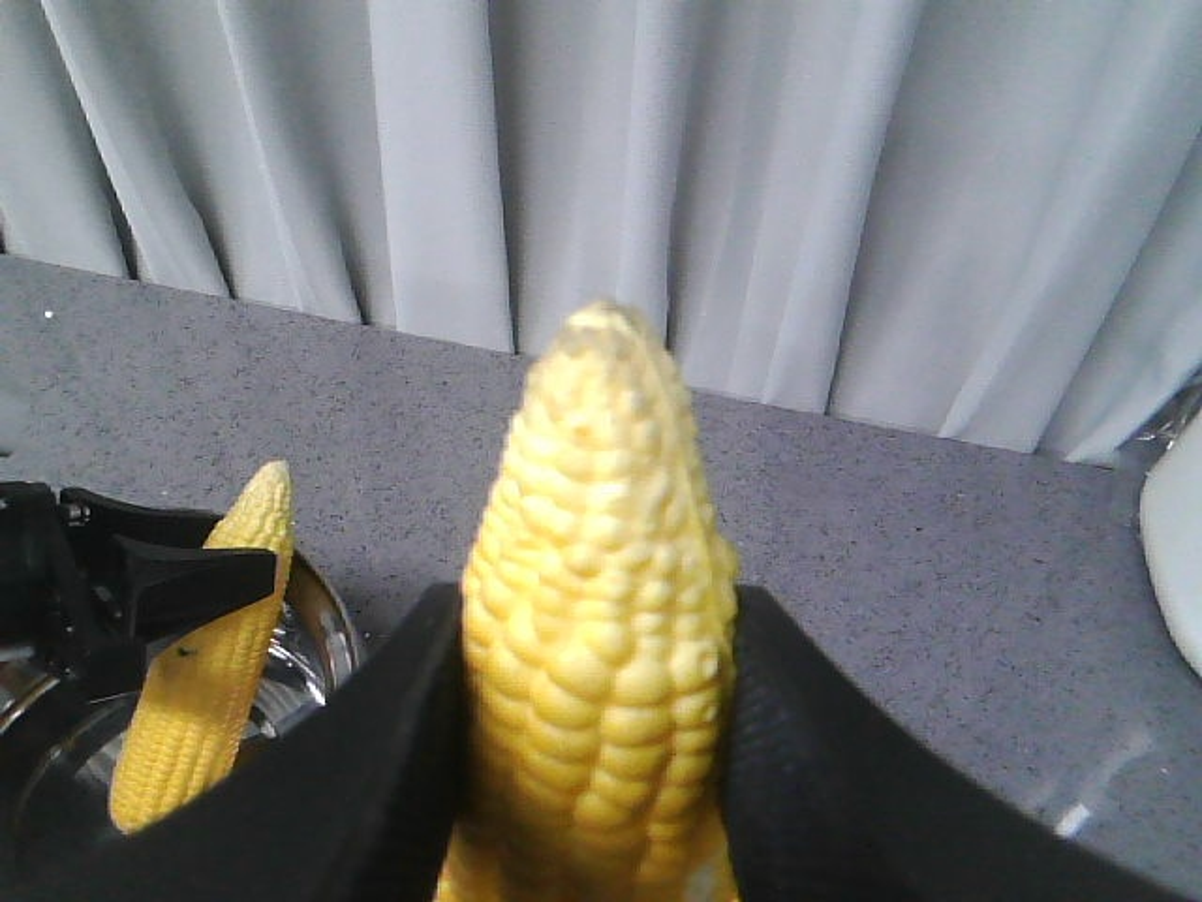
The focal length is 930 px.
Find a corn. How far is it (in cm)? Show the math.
Pixel: (598, 577)
Endpoints: (464, 600), (732, 604)
Size in the image = √((732 − 464)² + (604 − 600)²) = 268 px
Physical size ≈ 3.1 cm
Depth = focal length × physical size / size in the image = 930 × 3.1 / 268 = 10.8 cm
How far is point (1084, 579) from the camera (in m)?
0.61
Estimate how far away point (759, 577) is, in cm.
60.4
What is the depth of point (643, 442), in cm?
10.0
